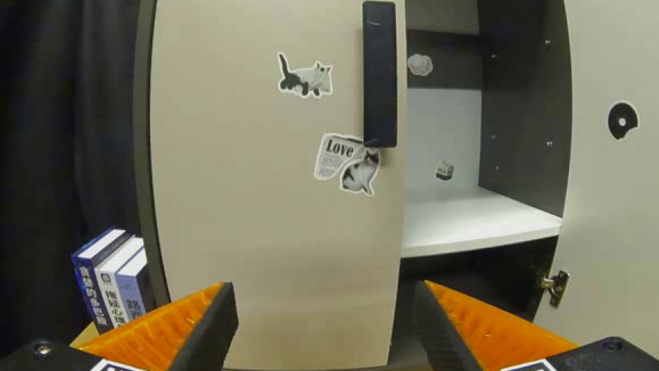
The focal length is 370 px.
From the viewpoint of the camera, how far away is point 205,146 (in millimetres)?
319

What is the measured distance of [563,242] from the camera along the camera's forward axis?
411 millimetres

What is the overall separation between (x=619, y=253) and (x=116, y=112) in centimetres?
90.5

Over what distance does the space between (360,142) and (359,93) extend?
5.1 cm

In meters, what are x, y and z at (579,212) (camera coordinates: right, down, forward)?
(0.311, 0.052, 0.379)

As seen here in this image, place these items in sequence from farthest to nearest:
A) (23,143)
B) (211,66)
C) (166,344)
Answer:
(23,143) > (211,66) > (166,344)

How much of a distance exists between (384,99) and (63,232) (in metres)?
0.722

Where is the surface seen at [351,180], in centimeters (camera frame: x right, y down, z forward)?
(2.0, -0.5, 34.0)

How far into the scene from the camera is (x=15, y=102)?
1.517 feet

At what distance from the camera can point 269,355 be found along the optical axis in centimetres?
39.8

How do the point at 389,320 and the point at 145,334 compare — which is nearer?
the point at 145,334

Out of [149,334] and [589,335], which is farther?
[589,335]

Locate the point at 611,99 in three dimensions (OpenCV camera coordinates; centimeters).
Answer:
(31.2, -9.1, 30.2)

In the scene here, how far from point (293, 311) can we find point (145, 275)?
0.763 feet

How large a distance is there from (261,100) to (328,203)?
0.410 ft

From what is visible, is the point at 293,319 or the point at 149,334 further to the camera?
the point at 293,319

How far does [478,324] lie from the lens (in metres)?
0.113

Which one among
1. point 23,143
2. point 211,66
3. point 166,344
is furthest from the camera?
point 23,143

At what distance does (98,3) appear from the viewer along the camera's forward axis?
60.1 centimetres

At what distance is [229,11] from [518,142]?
47.7 centimetres

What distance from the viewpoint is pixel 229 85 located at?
12.08 inches

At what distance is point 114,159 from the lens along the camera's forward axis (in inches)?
27.55

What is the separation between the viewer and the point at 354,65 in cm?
30.9
